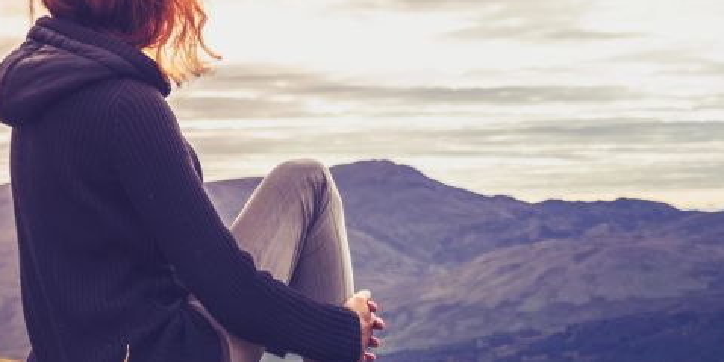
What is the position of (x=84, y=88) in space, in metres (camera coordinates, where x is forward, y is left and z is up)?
(4.65, 1.12, 0.37)

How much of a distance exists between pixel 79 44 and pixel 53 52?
0.12m

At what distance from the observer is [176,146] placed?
459 centimetres

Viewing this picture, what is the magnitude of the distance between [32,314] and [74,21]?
132 centimetres

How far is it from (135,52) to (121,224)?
27.8 inches

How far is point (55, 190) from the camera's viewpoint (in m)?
4.77

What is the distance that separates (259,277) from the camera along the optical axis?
4756 millimetres

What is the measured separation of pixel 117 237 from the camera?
4750 mm

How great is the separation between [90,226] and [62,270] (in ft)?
0.81

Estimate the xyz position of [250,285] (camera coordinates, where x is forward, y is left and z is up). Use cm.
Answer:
(471, 46, -43)

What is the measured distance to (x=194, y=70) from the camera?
504 centimetres

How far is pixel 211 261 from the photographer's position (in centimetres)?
464

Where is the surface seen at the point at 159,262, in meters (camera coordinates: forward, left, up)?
(4.97, 0.88, -0.35)

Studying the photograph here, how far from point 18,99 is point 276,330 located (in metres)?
1.43

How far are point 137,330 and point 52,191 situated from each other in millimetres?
683

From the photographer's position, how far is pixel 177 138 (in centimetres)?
464

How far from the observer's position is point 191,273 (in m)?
4.63

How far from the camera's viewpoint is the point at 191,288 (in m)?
4.69
